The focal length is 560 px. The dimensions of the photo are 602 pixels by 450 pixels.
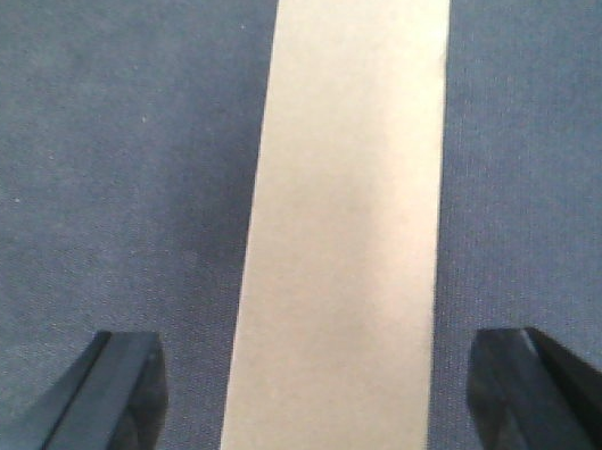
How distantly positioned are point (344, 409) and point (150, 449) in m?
0.054

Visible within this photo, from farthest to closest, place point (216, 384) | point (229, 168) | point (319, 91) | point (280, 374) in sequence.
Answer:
1. point (229, 168)
2. point (216, 384)
3. point (319, 91)
4. point (280, 374)

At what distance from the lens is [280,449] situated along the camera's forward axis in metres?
0.142

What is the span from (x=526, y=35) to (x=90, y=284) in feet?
0.960

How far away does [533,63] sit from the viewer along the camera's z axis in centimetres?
33.1

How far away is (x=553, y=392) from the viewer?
0.092 meters

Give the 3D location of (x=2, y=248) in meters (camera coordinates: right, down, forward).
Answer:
(-0.169, 0.013, 0.325)

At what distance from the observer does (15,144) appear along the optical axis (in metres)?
0.338

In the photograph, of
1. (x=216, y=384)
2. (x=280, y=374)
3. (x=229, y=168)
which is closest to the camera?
(x=280, y=374)

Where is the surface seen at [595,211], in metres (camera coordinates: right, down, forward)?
(0.163, -0.007, 0.311)

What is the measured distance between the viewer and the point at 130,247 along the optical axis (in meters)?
0.320

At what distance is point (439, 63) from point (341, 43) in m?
0.031

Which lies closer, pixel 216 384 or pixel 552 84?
pixel 216 384

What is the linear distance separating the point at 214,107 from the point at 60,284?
0.438ft

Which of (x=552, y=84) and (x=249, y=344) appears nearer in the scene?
(x=249, y=344)

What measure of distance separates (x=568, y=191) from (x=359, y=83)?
0.639 feet

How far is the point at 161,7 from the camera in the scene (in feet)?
1.155

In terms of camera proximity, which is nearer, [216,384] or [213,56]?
[216,384]

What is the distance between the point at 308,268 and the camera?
0.155 m

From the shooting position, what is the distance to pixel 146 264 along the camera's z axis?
31.8 centimetres

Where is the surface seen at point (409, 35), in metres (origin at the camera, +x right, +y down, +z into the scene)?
(0.034, -0.059, 0.174)

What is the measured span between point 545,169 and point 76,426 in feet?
0.969

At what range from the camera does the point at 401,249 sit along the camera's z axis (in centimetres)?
15.7
